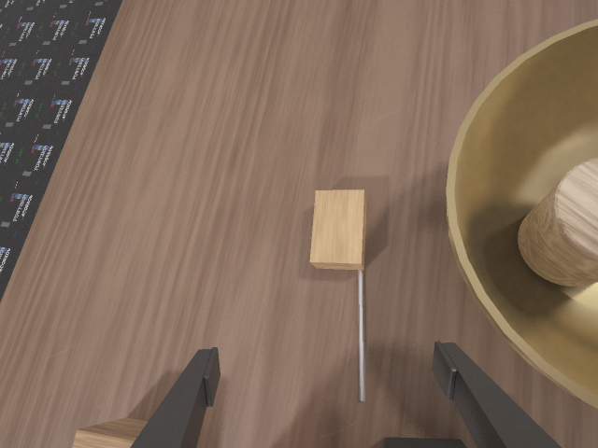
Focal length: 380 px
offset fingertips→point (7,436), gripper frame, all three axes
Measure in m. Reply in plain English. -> To land the fingertips on point (7,436), translate the gripper 0.193 m to the left, 0.122 m down and 0.081 m forward.
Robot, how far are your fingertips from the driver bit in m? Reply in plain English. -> Measured from the fingertips, the driver bit is 0.082 m away.
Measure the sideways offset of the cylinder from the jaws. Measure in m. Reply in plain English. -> Taken left-right from the claw, the cylinder is located 0.093 m to the right.
